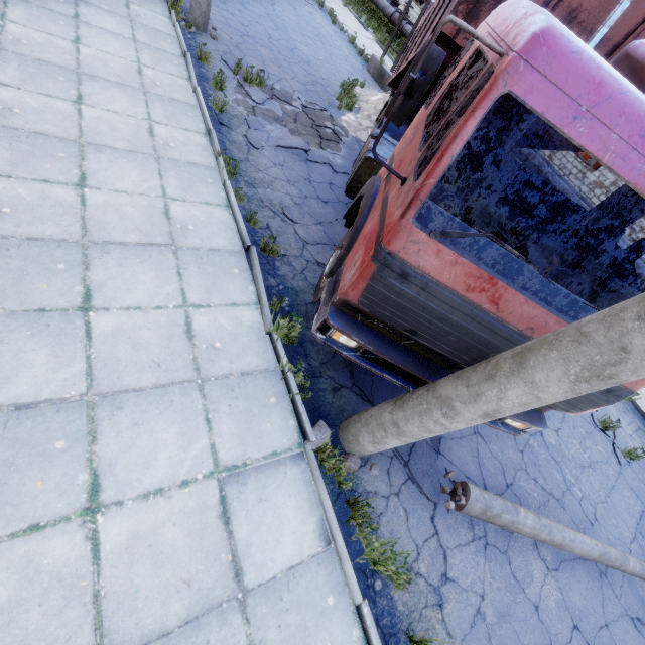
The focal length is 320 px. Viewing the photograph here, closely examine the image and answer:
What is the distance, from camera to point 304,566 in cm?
310

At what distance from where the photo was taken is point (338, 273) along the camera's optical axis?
3564 millimetres

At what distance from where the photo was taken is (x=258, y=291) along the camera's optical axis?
15.1ft

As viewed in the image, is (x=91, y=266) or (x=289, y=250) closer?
(x=91, y=266)

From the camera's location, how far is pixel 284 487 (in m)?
3.38

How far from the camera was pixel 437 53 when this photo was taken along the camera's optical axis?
2.17 meters

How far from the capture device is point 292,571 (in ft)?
9.96

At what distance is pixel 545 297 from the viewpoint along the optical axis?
2.60 m

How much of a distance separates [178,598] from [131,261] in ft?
11.6

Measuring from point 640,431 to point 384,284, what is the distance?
29.2ft

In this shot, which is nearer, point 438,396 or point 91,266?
point 438,396

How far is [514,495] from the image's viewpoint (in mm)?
4754

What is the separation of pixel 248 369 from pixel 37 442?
1.99 m

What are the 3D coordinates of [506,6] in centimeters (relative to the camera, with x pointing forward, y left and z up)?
(260, -148, 254)

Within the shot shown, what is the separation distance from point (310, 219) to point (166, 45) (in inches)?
223

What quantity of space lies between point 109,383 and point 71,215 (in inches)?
92.3

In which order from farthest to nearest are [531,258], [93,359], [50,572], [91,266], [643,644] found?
[643,644] > [91,266] > [531,258] > [93,359] > [50,572]

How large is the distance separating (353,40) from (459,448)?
743 inches

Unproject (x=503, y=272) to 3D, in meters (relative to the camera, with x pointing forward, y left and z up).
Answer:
(2.52, -1.41, 0.39)

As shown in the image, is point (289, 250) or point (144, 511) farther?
point (289, 250)

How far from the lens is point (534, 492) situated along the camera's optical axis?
4.97 meters

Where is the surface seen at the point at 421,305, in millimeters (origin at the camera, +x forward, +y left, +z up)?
(2697, -830, 139)

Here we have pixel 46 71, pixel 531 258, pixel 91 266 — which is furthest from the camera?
pixel 46 71
